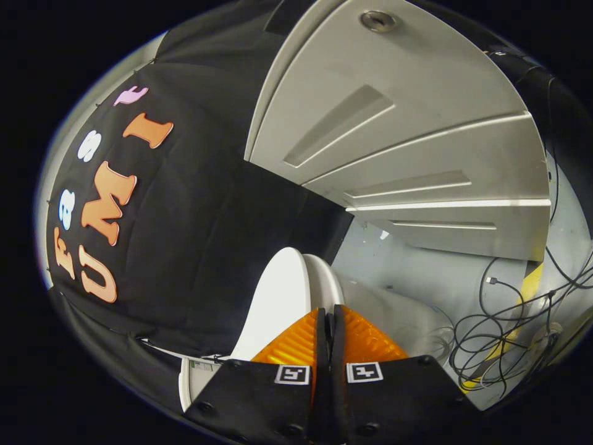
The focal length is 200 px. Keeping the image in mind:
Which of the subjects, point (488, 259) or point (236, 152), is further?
point (236, 152)

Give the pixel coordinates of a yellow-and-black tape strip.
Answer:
(530, 287)

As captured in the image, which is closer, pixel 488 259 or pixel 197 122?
pixel 488 259

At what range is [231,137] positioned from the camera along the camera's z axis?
74.1cm

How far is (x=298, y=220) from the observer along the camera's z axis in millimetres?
914

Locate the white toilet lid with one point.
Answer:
(275,299)

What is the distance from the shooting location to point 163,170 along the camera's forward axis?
67.2 centimetres

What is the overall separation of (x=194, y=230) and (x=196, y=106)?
0.611 meters

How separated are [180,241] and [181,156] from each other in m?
0.395

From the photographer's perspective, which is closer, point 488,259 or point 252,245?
point 488,259

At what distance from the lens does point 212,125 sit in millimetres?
702

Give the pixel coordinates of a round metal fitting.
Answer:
[377, 20]

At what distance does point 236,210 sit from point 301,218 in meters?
0.293

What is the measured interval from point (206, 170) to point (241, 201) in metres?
0.212

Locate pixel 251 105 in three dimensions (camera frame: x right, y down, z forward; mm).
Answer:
(-221, -575, 728)

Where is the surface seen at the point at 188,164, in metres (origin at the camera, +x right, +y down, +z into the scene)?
(-0.445, -0.269, 0.706)

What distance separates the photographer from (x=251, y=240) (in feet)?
2.819

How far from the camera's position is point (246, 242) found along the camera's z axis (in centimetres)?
85.3

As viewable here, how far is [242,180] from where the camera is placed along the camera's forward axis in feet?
2.613

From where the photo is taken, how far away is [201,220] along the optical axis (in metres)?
0.768
